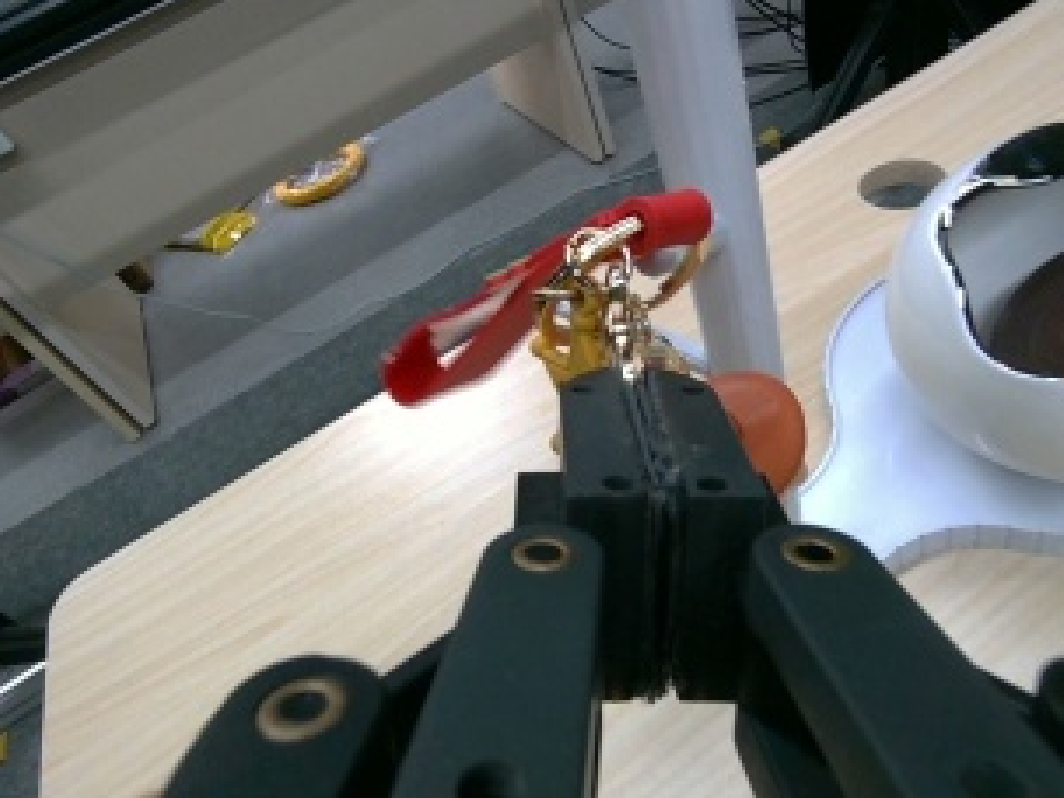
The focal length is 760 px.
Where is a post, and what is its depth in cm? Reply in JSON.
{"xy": [698, 152], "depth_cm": 15.8}
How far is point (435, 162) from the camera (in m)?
2.086
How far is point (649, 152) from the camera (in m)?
1.810
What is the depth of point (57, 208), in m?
1.315
